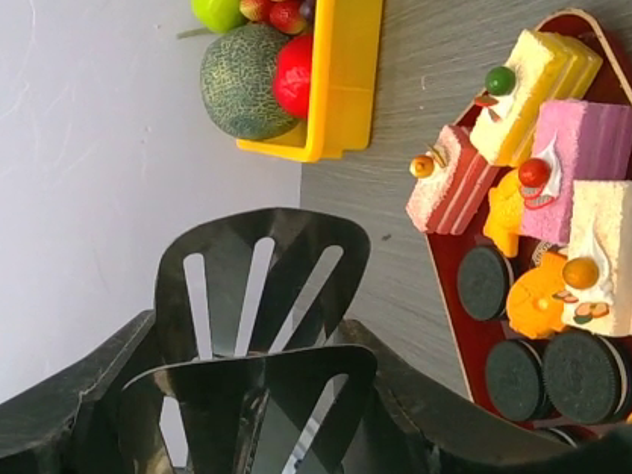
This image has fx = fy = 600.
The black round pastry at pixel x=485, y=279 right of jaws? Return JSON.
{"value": true}
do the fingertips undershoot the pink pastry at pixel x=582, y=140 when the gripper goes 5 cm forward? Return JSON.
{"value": true}
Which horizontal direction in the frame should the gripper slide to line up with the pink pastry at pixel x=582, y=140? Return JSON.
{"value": "right"}
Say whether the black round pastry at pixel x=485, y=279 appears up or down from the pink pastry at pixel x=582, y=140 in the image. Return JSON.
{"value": "down"}
